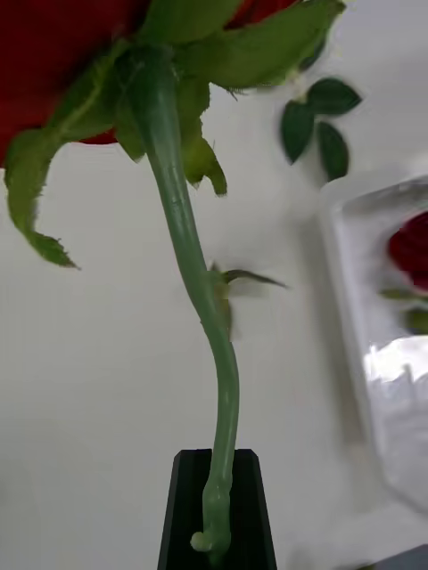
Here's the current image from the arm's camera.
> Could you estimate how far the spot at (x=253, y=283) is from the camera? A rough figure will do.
around 37 cm
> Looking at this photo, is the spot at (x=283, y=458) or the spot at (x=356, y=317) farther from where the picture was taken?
the spot at (x=283, y=458)
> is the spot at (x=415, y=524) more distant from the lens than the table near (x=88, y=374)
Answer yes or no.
yes
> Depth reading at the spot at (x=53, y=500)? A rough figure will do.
around 38 cm
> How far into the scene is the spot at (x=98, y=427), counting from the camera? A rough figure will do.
around 37 cm
